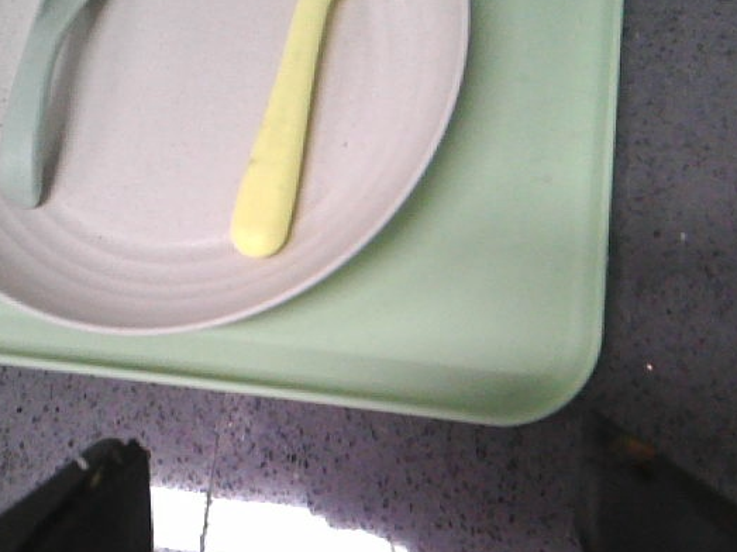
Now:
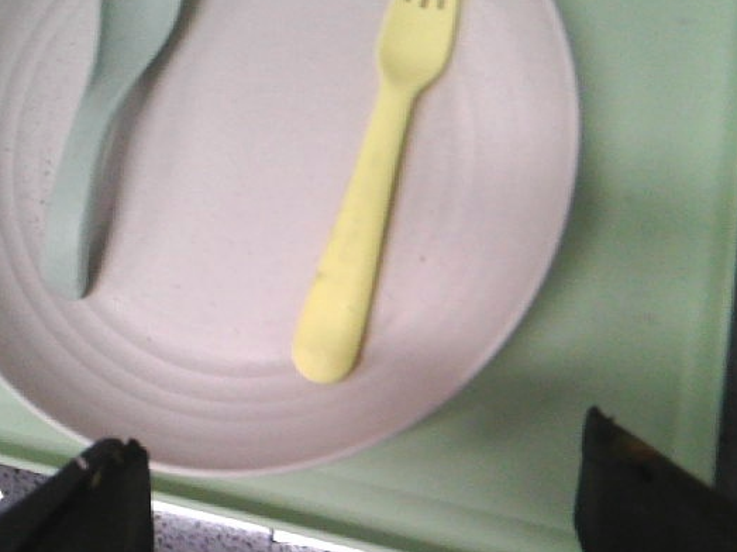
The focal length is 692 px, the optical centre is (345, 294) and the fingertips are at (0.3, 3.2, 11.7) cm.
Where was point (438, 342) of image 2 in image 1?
[359, 209]
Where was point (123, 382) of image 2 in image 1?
[78, 275]
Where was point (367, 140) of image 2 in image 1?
[290, 41]
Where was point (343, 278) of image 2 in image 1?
[273, 161]
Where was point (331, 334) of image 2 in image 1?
[265, 211]
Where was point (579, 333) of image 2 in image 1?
[482, 193]
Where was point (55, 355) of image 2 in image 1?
[16, 256]
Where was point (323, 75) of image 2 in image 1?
out of view
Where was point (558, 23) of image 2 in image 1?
out of view
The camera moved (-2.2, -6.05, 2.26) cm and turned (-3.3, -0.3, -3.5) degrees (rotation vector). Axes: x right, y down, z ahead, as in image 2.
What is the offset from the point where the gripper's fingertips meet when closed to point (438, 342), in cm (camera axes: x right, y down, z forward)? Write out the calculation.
Same point in image 1: (359, 209)
Lens distortion: small
With the camera's turn undone = (359, 209) rotated by (3.3, 0.3, 3.5) degrees = (369, 169)
Parallax in y = 169 - 342 = -173 px
Pixels from centre = 169 - 294 = -125 px
Depth = (focal length * move down - pixels from centre * move ahead) / parallax = (692 * (-6.05) - (-125) * 2.26) / (-173) = (-4186.6 - (-282.5)) / (-173) = -3904.1 / (-173) = 22.6 cm
Right of the camera = (x - centre x) * depth / focal length = (438 - 345) * 22.6 / 692 = 3.0 cm
Down from the camera = (y - centre y) * depth / focal length = (342 - 294) * 22.6 / 692 = 1.6 cm
From the fingertips = (right, down, depth) - fingertips = (3.0, 1.6, 22.6) - (0.3, 3.2, 11.7) = (2.7, -1.6, 10.9) cm
Would the fingertips close on that exact spot? no
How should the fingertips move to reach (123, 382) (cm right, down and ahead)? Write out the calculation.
Same point in image 1: (78, 275)
Lens distortion: small
With the camera's turn undone = (78, 275) rotated by (3.3, 0.3, 3.5) degrees = (84, 219)
Parallax in y = 219 - 382 = -163 px
Pixels from centre = 219 - 294 = -75 px
Depth = (focal length * move down - pixels from centre * move ahead) / parallax = (692 * (-6.05) - (-75) * 2.26) / (-163) = (-4186.6 - (-169.5)) / (-163) = -4017.1 / (-163) = 24.6 cm
Right of the camera = (x - centre x) * depth / focal length = (123 - 345) * 24.6 / 692 = -7.9 cm
Down from the camera = (y - centre y) * depth / focal length = (382 - 294) * 24.6 / 692 = 3.1 cm
From the fingertips = (right, down, depth) - fingertips = (-7.9, 3.1, 24.6) - (0.3, 3.2, 11.7) = (-8.2, -0.1, 12.9) cm
Would the fingertips close on that exact spot? no
